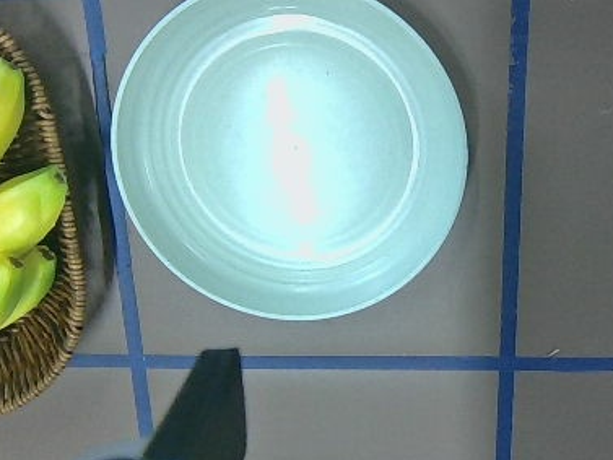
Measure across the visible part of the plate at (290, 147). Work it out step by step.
Actual span ≈ 19.4 cm
Edges: (113, 146), (465, 146)
Apparent span = 465 - 113 = 352 px
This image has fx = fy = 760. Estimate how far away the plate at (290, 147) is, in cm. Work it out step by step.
Depth = focal length · actual span / apparent span = 760 · 19.4 / 352 = 41.9 cm
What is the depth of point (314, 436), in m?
0.504
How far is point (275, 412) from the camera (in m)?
0.499
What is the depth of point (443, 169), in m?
0.426
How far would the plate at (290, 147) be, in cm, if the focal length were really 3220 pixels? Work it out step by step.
Depth = focal length · actual span / apparent span = 3220 · 19.4 / 352 = 177.5 cm
